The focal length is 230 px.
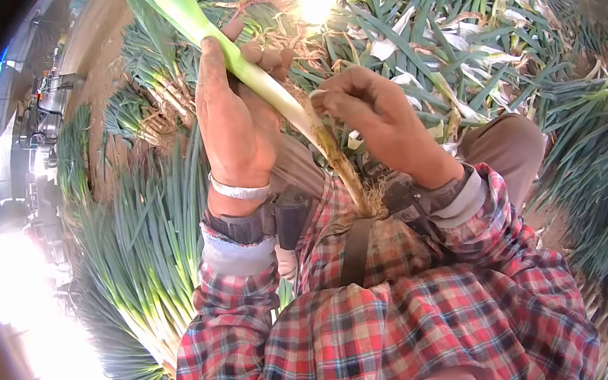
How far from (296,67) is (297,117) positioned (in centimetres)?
58.9

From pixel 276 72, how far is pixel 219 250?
0.18 m

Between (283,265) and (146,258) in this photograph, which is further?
(146,258)

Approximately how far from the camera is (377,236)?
1.062ft

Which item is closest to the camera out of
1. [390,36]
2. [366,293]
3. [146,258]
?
[366,293]

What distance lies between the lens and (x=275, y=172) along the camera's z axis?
389mm

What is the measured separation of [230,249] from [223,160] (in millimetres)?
86

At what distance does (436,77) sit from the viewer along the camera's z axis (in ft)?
1.70

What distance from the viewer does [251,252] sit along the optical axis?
8.42 inches

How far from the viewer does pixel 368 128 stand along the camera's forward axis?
183 millimetres

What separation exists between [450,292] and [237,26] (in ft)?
1.04

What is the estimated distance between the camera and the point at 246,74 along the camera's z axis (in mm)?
179

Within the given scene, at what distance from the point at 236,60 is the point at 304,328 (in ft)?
0.87

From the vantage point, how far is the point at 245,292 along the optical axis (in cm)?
22.7

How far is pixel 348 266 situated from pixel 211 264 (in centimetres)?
17.5

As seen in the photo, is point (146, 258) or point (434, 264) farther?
point (146, 258)

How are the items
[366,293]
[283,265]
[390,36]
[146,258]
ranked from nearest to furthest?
[366,293] < [283,265] < [390,36] < [146,258]

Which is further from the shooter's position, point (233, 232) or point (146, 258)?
point (146, 258)

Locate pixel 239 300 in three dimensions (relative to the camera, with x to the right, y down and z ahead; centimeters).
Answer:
(-7.7, 12.6, 23.7)

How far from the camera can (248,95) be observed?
20.3cm

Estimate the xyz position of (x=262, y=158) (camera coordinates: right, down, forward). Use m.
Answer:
(-0.036, -0.027, 0.197)

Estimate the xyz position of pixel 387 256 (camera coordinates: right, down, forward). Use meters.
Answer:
(0.109, 0.089, 0.282)

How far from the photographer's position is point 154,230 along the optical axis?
720 millimetres
